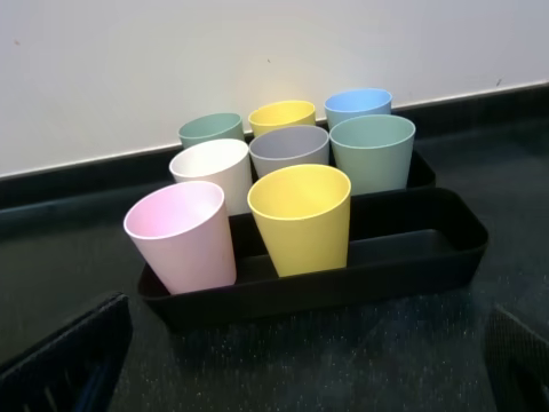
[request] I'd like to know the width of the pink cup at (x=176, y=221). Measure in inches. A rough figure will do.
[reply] ~3 inches.
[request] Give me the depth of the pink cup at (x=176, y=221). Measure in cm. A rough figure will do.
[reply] ~32 centimetres.
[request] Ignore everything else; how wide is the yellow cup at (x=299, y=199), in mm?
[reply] ~67 millimetres.
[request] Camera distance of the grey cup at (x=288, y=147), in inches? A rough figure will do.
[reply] ~15 inches.
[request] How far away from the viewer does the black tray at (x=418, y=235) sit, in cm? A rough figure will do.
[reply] ~35 centimetres.
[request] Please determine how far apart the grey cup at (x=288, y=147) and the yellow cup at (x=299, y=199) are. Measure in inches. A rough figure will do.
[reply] ~4 inches.
